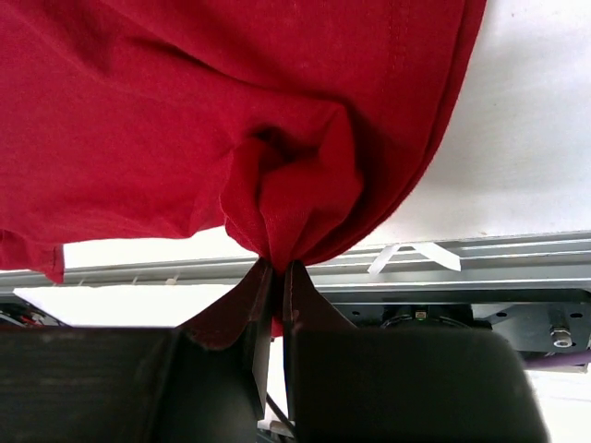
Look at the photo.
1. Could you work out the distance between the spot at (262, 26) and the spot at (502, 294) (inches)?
8.5 in
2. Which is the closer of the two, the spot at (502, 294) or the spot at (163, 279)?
the spot at (502, 294)
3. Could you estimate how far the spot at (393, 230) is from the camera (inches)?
8.3 in
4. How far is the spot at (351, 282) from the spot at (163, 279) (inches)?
7.4 in
